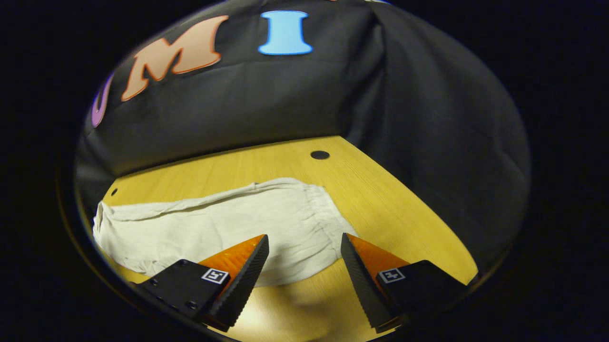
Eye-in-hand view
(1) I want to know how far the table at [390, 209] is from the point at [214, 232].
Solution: 28.1 centimeters
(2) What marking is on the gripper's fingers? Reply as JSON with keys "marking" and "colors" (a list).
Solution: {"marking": "square tag", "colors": ["black", "white"]}
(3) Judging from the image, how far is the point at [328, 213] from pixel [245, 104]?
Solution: 39.2 centimeters
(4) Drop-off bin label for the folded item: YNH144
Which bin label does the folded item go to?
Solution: Bin YNH144
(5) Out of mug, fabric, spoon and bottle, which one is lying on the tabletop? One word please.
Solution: Fabric
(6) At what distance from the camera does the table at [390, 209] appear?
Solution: 22.8 centimeters
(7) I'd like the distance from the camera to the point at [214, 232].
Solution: 17.0 centimeters
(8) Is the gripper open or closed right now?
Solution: The gripper is open.
